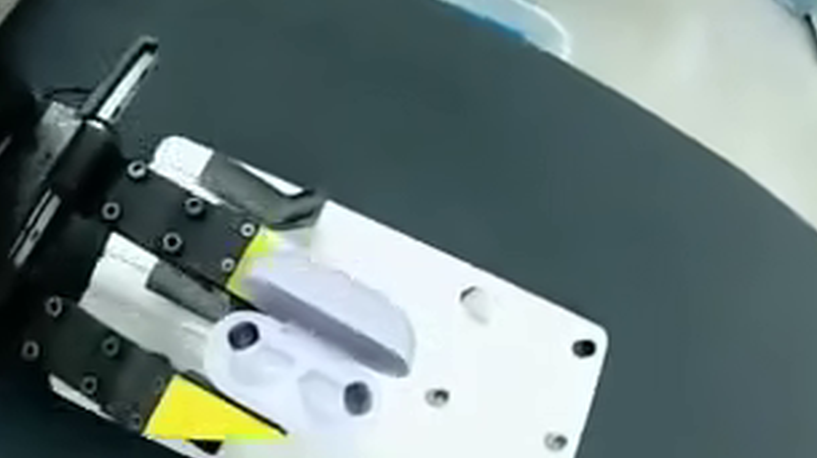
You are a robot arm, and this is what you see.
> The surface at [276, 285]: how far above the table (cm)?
17.2
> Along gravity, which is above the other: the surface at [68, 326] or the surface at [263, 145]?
surface at [68, 326]
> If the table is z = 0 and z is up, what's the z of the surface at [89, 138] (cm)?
16.5
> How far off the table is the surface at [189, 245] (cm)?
15.8
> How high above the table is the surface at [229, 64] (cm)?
0.0
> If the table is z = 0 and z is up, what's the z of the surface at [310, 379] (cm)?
16.5
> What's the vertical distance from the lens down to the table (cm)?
31.0
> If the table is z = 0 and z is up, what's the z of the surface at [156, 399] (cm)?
15.9
